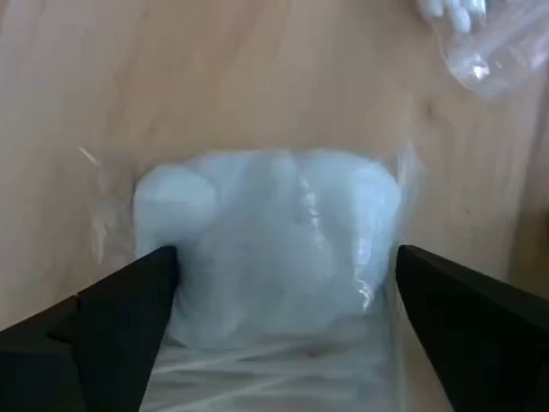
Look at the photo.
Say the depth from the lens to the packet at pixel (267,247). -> 10.2 centimeters
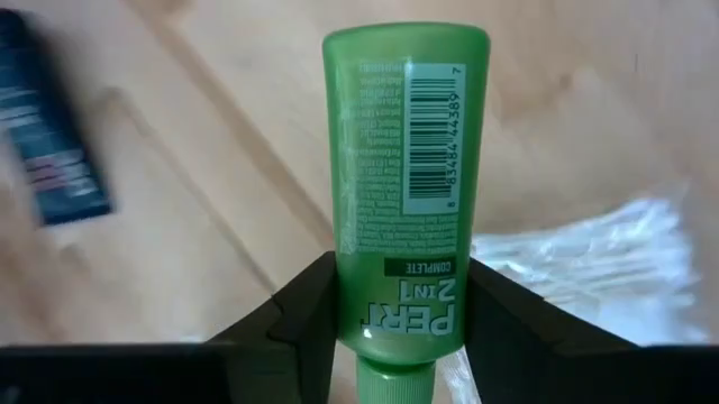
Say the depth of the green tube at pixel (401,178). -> 7.4 centimeters
